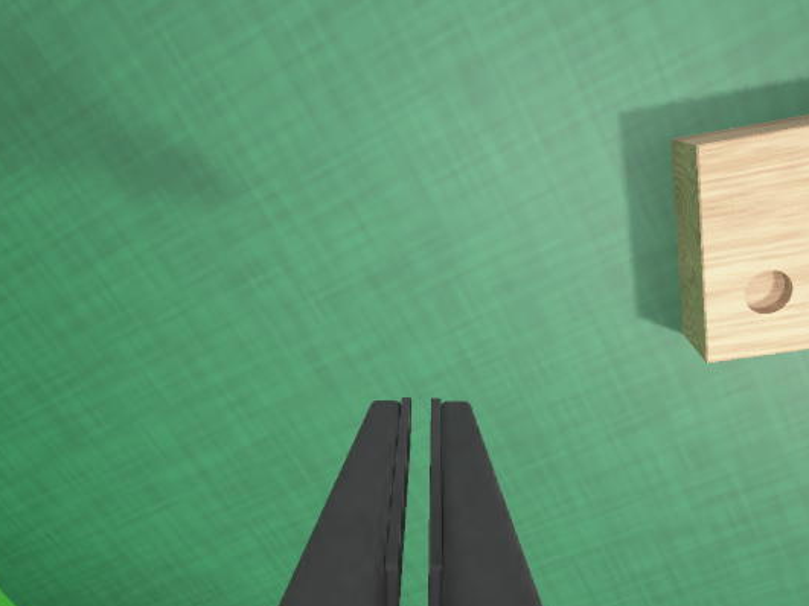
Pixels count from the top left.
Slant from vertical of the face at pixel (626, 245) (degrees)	90 degrees
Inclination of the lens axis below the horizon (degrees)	68 degrees
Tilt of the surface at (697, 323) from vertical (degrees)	0 degrees
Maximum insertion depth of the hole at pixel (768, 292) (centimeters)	0.5 centimetres
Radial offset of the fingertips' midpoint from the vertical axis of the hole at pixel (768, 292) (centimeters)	9.3 centimetres
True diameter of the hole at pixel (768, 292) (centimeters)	1.3 centimetres
